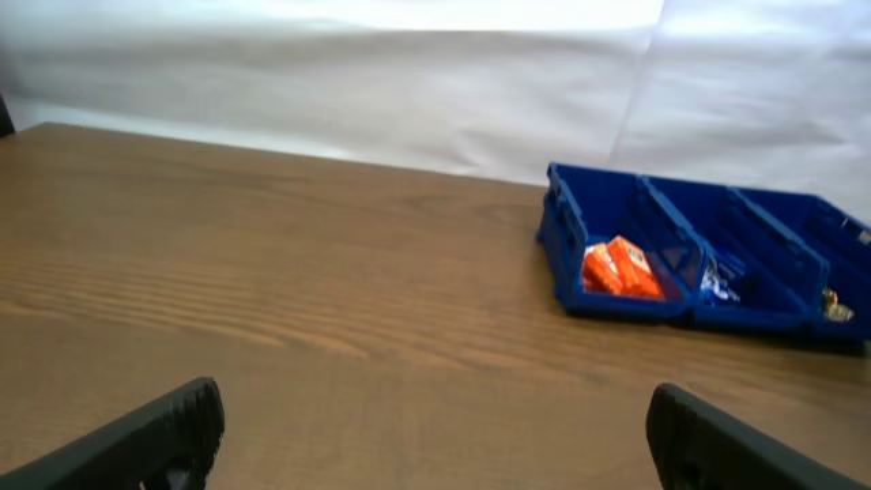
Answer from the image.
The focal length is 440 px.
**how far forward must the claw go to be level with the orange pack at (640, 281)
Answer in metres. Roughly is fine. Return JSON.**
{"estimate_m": 0.26}

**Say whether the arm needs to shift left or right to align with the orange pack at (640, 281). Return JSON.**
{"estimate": "right"}

